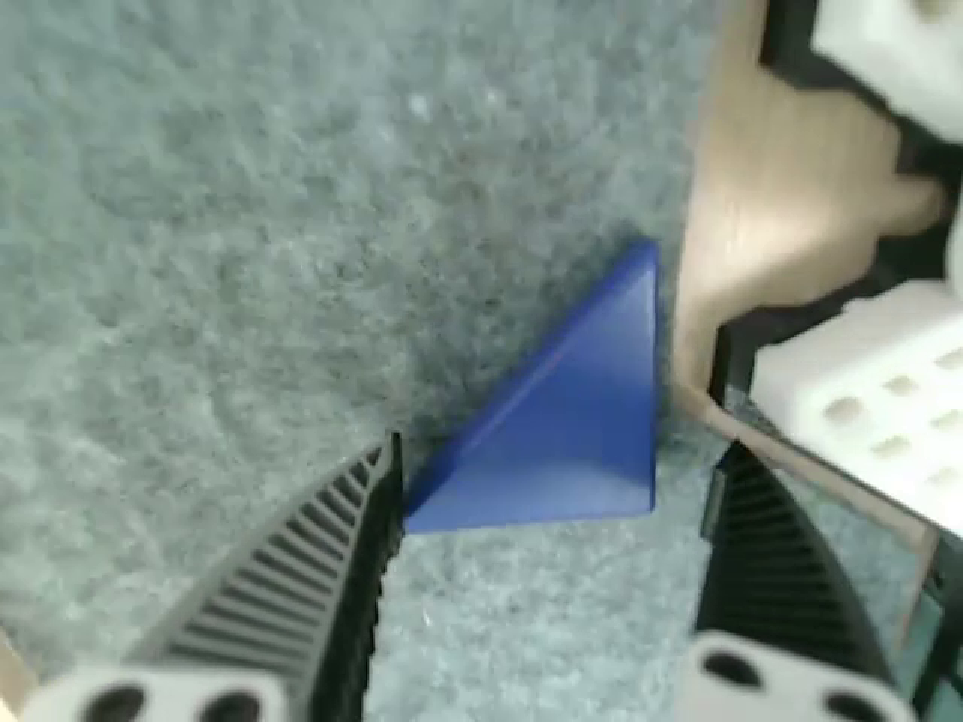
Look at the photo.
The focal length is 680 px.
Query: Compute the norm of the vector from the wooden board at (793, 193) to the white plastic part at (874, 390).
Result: 33 millimetres.
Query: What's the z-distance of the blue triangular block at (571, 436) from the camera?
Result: 114 millimetres.
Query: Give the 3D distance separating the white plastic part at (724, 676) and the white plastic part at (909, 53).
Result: 82 millimetres.
